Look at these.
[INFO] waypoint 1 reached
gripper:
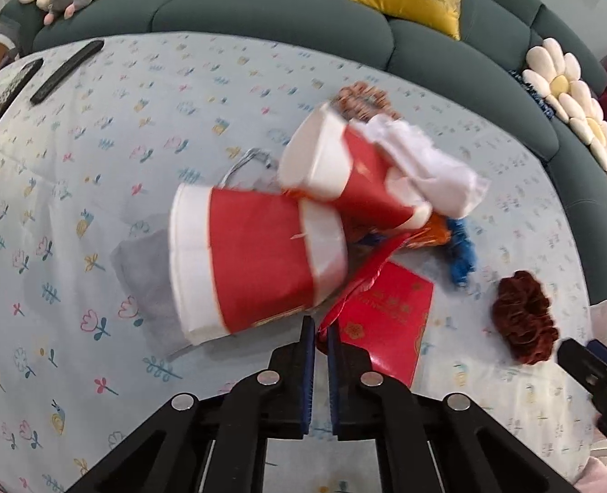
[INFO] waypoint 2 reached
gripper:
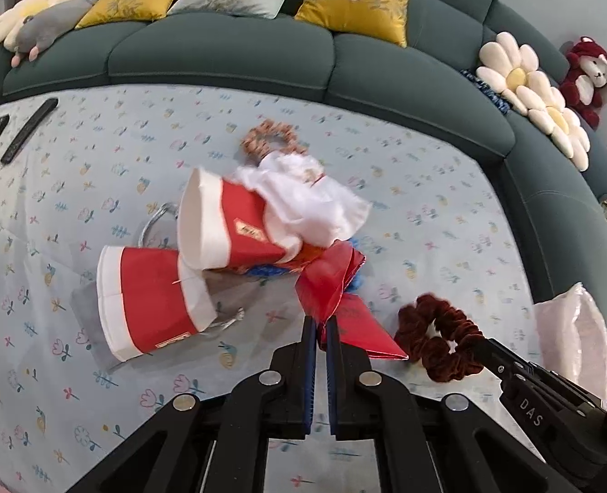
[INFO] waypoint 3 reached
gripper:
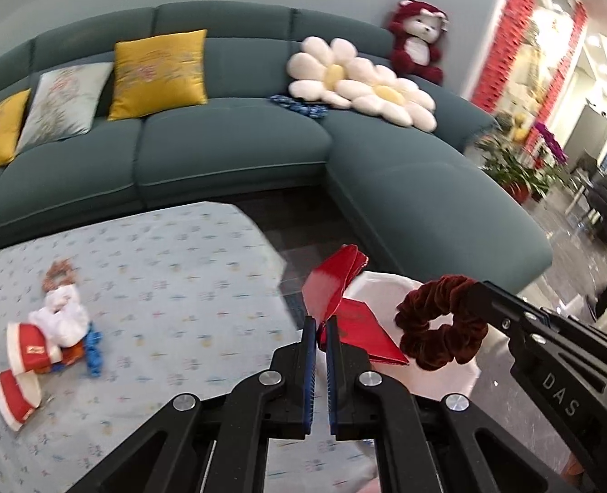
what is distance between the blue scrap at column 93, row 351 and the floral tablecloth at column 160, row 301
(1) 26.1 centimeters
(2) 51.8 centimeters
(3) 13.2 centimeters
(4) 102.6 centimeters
3
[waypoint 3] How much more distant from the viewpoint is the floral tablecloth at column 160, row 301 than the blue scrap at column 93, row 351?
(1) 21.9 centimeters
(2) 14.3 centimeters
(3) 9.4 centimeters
3
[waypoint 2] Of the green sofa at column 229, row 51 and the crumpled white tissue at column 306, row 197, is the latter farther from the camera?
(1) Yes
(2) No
2
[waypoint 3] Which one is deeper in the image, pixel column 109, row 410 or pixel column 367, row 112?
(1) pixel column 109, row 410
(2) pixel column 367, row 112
2
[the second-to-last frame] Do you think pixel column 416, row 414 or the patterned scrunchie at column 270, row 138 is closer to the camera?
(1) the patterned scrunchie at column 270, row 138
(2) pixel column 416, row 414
2
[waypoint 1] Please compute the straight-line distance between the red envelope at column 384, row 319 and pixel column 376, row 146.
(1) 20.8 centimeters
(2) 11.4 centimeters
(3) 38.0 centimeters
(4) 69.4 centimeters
2
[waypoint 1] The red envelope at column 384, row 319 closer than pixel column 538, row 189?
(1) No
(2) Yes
2
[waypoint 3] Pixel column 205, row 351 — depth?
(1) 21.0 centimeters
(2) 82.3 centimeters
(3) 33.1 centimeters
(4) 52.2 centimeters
3
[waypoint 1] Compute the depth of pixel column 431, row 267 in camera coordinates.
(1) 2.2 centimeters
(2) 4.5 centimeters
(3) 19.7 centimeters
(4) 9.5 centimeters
3
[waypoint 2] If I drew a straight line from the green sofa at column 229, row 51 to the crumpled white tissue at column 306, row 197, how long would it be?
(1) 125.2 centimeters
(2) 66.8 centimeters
2
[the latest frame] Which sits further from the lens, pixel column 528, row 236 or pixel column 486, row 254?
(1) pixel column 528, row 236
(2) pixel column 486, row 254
1
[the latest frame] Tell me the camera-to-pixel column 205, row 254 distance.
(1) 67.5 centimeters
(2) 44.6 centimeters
2
